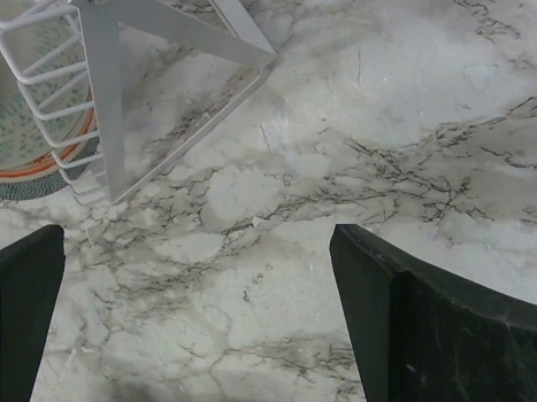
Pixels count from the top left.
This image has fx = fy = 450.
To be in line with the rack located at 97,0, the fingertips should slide 3 centimetres left.
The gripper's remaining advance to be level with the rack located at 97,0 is 5 centimetres.
